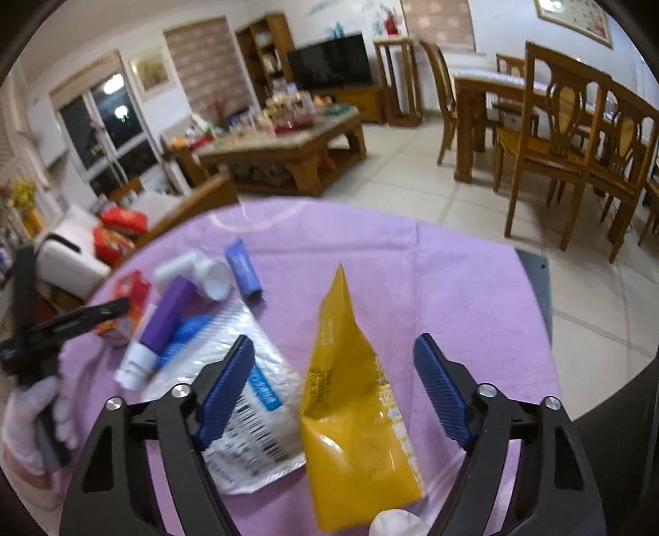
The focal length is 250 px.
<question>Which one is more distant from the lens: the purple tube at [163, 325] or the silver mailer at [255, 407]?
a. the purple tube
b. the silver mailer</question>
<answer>a</answer>
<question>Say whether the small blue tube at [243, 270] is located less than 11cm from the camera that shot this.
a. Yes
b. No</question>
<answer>b</answer>
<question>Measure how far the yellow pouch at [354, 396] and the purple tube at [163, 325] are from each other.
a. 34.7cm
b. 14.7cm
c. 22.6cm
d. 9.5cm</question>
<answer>b</answer>
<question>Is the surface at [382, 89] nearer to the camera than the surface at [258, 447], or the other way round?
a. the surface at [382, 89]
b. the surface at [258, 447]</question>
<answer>b</answer>
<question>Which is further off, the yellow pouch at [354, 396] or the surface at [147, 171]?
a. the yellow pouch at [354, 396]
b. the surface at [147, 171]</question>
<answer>b</answer>
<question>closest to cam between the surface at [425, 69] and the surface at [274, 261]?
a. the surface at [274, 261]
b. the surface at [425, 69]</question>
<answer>a</answer>
